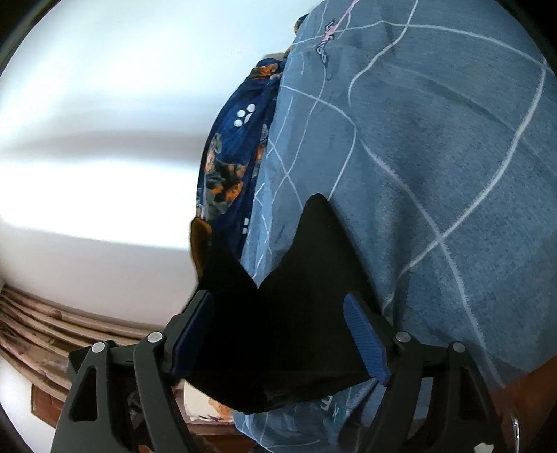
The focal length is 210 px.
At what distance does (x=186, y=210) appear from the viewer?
2.381 feet

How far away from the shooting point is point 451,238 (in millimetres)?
78

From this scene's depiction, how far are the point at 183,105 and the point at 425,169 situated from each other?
0.64 meters

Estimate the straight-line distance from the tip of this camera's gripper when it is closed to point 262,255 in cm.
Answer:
27.2

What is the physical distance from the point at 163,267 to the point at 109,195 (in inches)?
16.33

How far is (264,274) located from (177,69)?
23.50 inches

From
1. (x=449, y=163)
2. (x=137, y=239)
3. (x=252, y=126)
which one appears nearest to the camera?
(x=449, y=163)

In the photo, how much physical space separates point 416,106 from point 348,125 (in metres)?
0.08

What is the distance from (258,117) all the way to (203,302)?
1.504 ft

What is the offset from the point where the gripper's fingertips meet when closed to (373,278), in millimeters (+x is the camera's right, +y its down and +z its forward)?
(61, -9, 0)

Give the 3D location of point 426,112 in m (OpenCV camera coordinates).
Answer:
(0.083, -0.070, 0.083)

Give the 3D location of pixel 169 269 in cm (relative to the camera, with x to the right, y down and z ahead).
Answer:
(-50.4, 15.0, 88.9)

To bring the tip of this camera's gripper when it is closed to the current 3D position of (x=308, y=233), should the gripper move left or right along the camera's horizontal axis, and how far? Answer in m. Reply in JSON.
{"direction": "right", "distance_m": 0.025}

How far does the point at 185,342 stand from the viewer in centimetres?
7.4

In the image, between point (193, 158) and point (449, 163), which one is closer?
point (449, 163)

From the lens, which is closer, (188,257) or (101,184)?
(101,184)

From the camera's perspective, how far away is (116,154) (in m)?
0.53

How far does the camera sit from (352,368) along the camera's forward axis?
0.11 m

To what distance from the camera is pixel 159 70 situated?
0.40 m

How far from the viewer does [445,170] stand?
0.264 ft

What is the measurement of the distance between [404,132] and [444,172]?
0.106 ft

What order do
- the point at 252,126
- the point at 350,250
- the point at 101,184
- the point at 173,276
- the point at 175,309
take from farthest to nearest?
1. the point at 175,309
2. the point at 173,276
3. the point at 101,184
4. the point at 252,126
5. the point at 350,250

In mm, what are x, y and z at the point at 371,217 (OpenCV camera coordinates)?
(64, -14, 139)

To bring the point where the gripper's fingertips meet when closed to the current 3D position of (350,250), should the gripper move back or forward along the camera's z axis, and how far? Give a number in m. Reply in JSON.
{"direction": "forward", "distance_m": 0.021}

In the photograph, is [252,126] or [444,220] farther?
[252,126]

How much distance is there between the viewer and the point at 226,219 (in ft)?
1.79

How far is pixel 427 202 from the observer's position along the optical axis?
0.303ft
